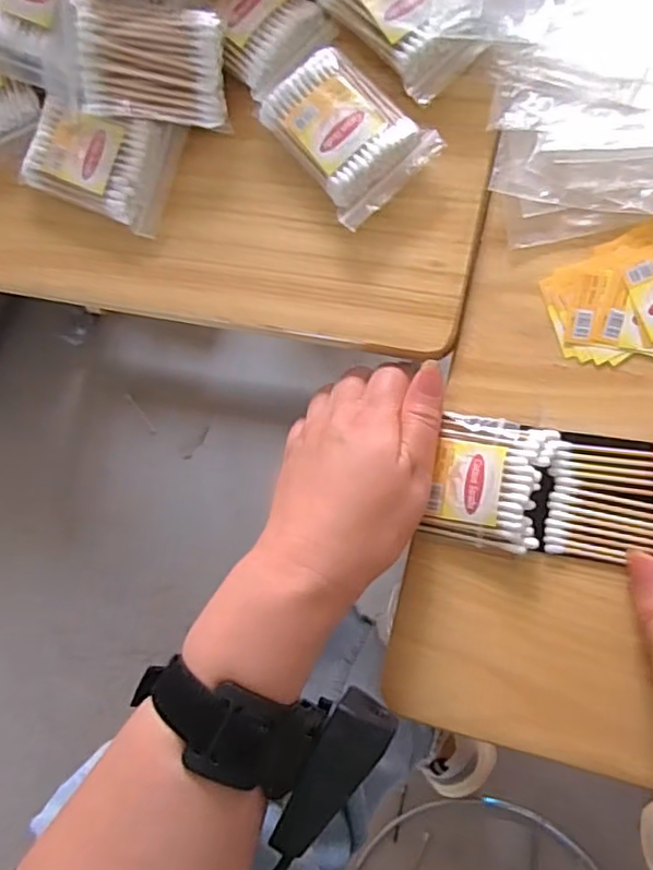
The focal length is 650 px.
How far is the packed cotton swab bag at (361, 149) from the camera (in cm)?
34.5
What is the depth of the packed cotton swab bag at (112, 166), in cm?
36.8
